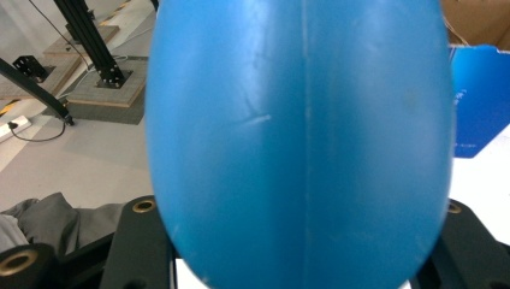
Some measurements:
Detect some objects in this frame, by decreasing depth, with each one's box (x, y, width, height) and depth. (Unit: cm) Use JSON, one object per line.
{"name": "black metal stand", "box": [13, 55, 41, 28], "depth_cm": 155.8}
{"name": "black metal stand", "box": [0, 58, 75, 67], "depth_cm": 128.2}
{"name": "black metal stand", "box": [54, 0, 73, 88], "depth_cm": 121.1}
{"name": "gray cloth", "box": [2, 193, 122, 63], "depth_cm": 38.8}

